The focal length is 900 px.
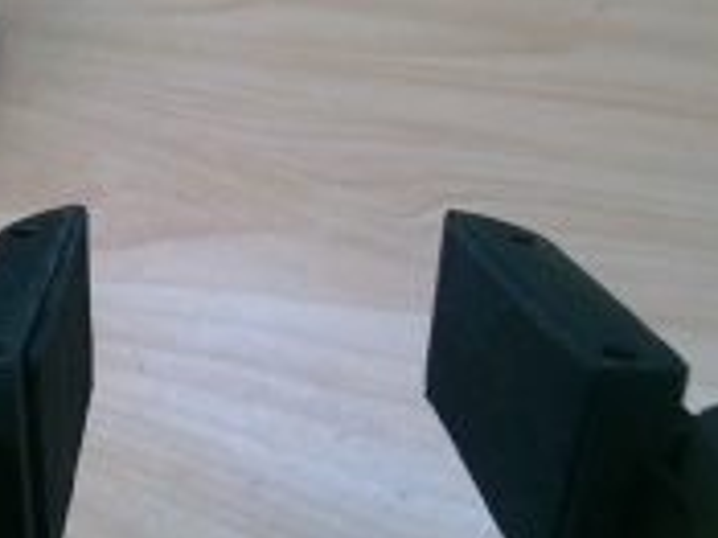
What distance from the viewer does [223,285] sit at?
0.242 meters

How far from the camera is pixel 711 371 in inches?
8.58

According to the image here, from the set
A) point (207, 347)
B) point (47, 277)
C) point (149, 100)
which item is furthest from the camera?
point (149, 100)

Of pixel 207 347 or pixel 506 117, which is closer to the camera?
pixel 207 347

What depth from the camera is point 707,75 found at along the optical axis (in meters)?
0.276

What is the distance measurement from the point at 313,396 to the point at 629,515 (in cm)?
14.1

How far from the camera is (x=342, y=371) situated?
0.731 feet

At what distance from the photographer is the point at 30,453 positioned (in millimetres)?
73

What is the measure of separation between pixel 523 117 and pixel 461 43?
0.040m

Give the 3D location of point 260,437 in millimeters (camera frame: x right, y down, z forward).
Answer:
(-24, 40, 213)

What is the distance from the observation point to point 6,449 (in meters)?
0.071

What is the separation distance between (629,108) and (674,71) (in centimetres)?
2.0

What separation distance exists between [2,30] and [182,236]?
143mm

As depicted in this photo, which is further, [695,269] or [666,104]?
[666,104]

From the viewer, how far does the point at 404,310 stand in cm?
23.3

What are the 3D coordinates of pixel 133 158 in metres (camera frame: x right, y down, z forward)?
(-0.072, -0.035, 0.276)

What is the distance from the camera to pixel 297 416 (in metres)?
0.216

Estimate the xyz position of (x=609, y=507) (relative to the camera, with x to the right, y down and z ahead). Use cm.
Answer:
(2.1, 2.0, 8.2)

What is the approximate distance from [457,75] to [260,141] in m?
0.064

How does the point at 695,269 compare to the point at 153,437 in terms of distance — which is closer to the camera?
the point at 153,437

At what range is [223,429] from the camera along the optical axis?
21.5cm

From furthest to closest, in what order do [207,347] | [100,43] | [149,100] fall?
1. [100,43]
2. [149,100]
3. [207,347]

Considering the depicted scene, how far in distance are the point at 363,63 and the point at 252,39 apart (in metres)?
0.043
